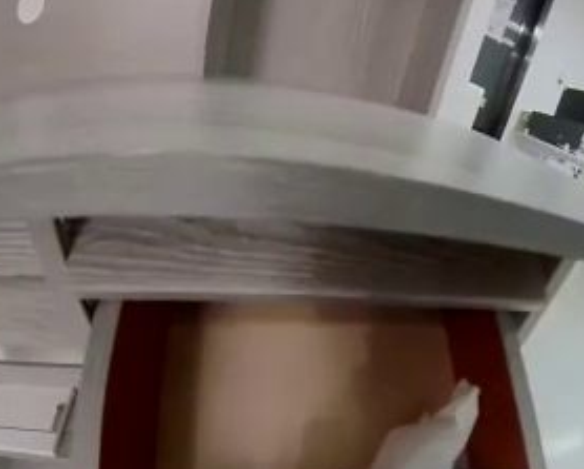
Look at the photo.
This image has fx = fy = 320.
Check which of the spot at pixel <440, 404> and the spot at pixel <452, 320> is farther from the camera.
spot at pixel <452, 320>
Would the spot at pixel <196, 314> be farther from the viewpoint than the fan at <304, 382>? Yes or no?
not in the image
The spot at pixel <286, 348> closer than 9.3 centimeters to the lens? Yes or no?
no
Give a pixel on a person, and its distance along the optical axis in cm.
not in frame
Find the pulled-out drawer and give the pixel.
<297, 402>
